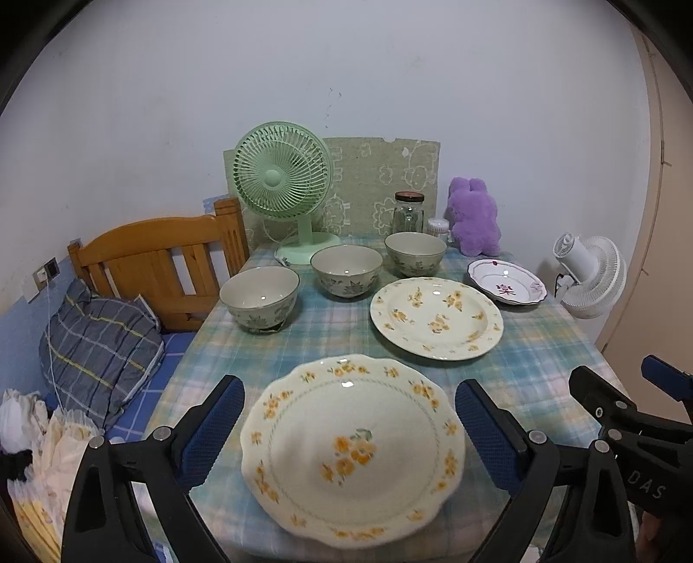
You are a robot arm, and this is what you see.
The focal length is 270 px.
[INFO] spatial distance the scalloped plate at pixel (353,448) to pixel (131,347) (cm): 82.5
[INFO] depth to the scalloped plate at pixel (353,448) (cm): 23.9
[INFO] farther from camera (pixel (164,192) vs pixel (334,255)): pixel (164,192)
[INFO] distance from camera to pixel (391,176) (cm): 65.1
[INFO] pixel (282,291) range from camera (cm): 41.7
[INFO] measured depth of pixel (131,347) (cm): 64.7
